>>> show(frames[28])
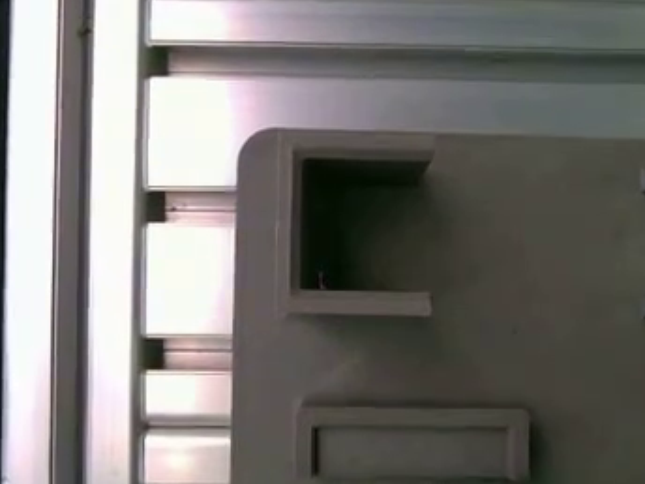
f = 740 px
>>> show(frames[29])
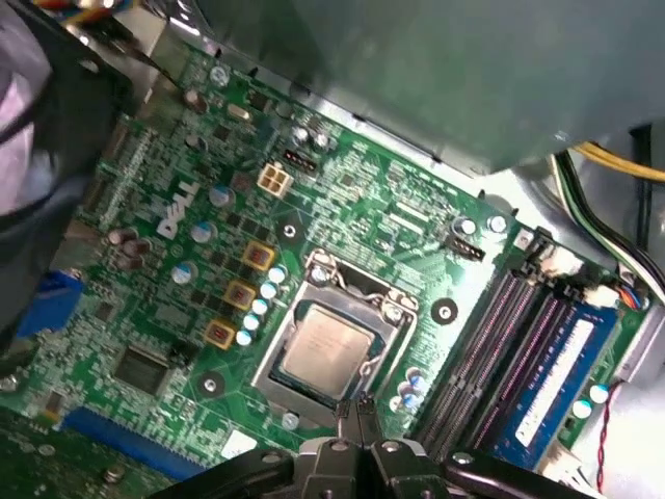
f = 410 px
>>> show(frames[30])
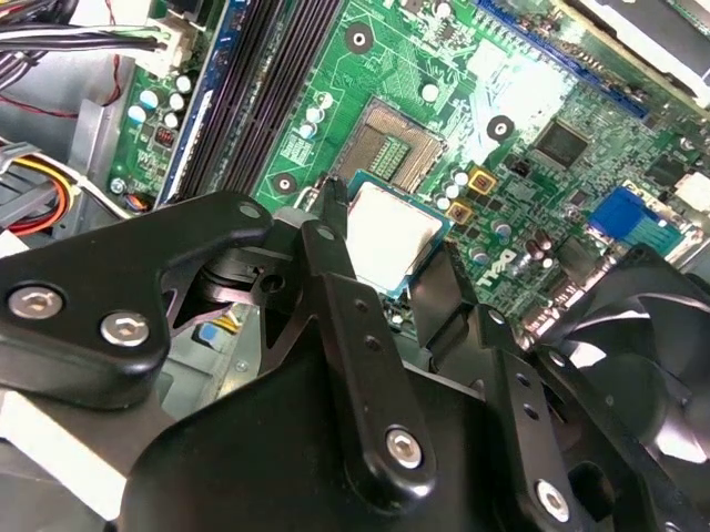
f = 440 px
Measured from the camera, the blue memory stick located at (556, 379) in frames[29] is 15.9 cm away.
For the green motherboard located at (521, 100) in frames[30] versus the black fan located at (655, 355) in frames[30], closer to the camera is the black fan.
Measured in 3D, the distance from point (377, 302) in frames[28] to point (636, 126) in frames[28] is 9.9 cm.
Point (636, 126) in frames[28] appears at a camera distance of 20.1 cm.
